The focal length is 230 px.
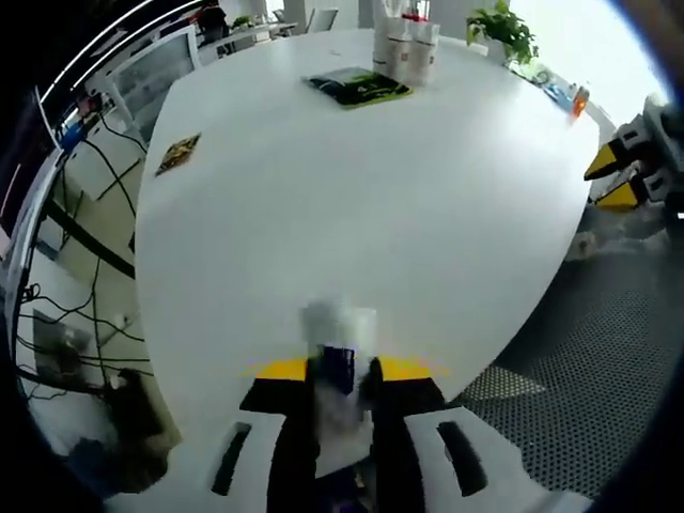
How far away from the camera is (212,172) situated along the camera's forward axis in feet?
0.633

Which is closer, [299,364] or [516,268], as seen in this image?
[299,364]

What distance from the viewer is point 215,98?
29.3 cm

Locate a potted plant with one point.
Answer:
(501,31)

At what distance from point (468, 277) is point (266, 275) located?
0.138 meters

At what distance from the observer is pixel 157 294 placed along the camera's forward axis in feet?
0.455

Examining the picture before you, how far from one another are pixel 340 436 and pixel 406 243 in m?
0.133

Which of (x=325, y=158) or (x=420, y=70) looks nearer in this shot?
(x=325, y=158)

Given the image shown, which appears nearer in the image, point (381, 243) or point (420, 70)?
point (381, 243)

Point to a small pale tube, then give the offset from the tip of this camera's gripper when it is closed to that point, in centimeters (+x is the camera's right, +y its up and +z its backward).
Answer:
(339, 340), offset (-0.1, 0.7, 1.2)

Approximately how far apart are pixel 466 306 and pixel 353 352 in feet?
0.270

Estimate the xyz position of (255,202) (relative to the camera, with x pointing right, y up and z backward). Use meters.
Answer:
(-0.074, 0.044, -0.172)

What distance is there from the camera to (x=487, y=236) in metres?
0.153

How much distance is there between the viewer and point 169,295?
0.454ft

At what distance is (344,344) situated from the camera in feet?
0.362

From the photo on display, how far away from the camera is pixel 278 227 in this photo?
0.526 feet

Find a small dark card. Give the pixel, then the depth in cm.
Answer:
[179,154], 21.6 cm

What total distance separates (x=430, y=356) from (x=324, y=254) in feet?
0.308

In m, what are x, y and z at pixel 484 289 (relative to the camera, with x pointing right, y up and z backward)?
(0.096, -0.023, -0.136)

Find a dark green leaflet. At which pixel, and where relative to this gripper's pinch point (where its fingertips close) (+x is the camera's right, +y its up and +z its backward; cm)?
(359, 87), offset (2.1, 29.4, -13.6)

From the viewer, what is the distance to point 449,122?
224 mm

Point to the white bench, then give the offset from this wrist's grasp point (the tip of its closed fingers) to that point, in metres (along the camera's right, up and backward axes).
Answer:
[353,204], offset (0.007, 0.089, -0.043)
